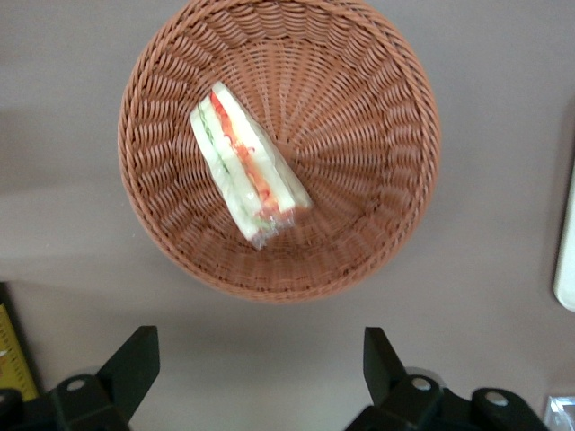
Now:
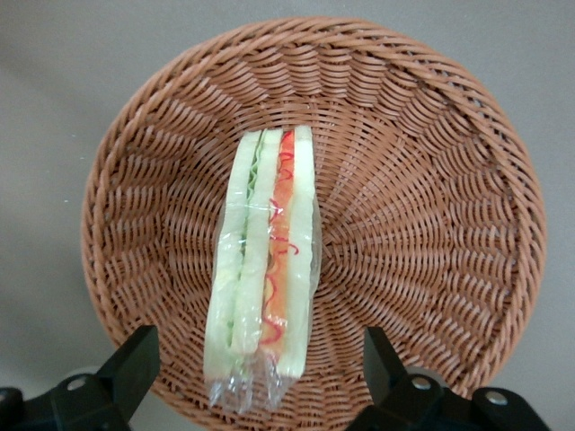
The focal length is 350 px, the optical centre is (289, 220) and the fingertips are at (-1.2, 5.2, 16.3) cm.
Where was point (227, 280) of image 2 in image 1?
[229, 189]
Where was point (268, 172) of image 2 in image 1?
[214, 123]
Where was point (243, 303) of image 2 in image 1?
[242, 193]
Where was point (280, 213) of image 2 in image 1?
[233, 138]
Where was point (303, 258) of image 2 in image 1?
[258, 150]
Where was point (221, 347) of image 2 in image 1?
[245, 219]
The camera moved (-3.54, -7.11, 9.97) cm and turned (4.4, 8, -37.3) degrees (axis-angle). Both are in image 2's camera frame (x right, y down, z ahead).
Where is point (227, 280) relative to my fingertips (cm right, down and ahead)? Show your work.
Match in image 1: (229, 189)
Lens distortion: small
Corrected for the turn = (229, 189) rotated by (-4.4, -8, 37.3) degrees = (205, 167)
Parallax in y = 167 - 280 = -113 px
Pixels from centre = 167 - 220 = -53 px
Depth = (focal length * move down - pixels from centre * move ahead) / parallax = (350 * (-7.11) - (-53) * 9.97) / (-113) = (-2488.5 - (-528.41)) / (-113) = -1960.09 / (-113) = 17.3 cm
Right of the camera = (x - centre x) * depth / focal length = (227 - 289) * 17.3 / 350 = -3.1 cm
Down from the camera = (y - centre y) * depth / focal length = (280 - 220) * 17.3 / 350 = 3.0 cm
Offset = (right, down, depth) - fingertips = (-3.1, 3.0, 17.3) - (-1.2, 5.2, 16.3) = (-1.9, -2.2, 1.0) cm
Between the fingers? no
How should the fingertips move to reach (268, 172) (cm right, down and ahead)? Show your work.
Match in image 1: (214, 123)
Lens distortion: small
Corrected for the turn = (214, 123) rotated by (-4.4, -8, 37.3) degrees = (234, 107)
Parallax in y = 107 - 172 = -65 px
Pixels from centre = 107 - 220 = -113 px
Depth = (focal length * move down - pixels from centre * move ahead) / parallax = (350 * (-7.11) - (-113) * 9.97) / (-65) = (-2488.5 - (-1126.61)) / (-65) = -1361.89 / (-65) = 21.0 cm
Right of the camera = (x - centre x) * depth / focal length = (268 - 289) * 21.0 / 350 = -1.3 cm
Down from the camera = (y - centre y) * depth / focal length = (172 - 220) * 21.0 / 350 = -2.9 cm
Offset = (right, down, depth) - fingertips = (-1.3, -2.9, 21.0) - (-1.2, 5.2, 16.3) = (-0.1, -8.1, 4.7) cm
Between the fingers? no
